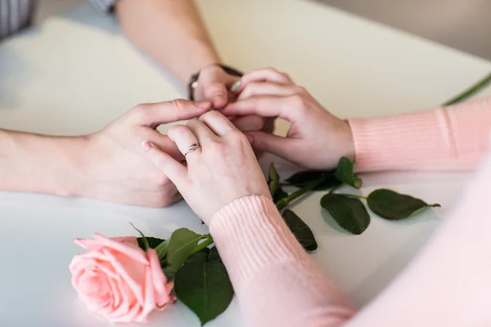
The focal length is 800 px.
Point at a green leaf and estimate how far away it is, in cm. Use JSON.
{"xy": [394, 204], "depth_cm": 72.9}
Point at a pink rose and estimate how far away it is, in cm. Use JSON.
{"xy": [119, 279], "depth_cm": 58.8}
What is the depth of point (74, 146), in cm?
71.8
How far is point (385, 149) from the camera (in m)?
0.767
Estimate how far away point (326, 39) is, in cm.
97.6
